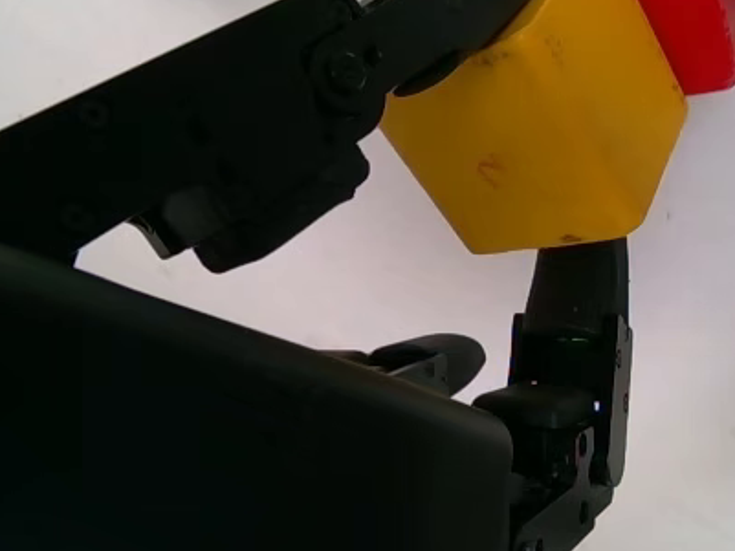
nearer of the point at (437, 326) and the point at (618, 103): the point at (618, 103)
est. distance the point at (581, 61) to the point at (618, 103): 14 millimetres
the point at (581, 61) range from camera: 126 millimetres
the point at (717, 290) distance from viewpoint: 280 millimetres
